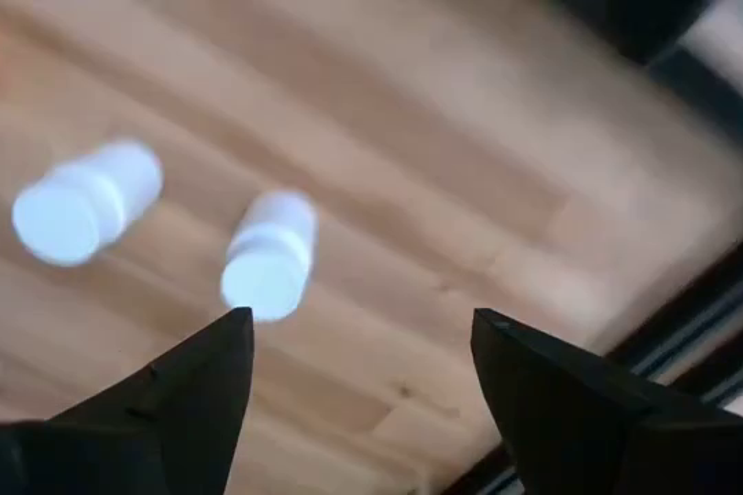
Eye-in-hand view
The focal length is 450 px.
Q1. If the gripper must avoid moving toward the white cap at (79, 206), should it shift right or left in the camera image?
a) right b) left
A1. a

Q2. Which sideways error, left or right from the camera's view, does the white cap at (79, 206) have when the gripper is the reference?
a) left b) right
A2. a

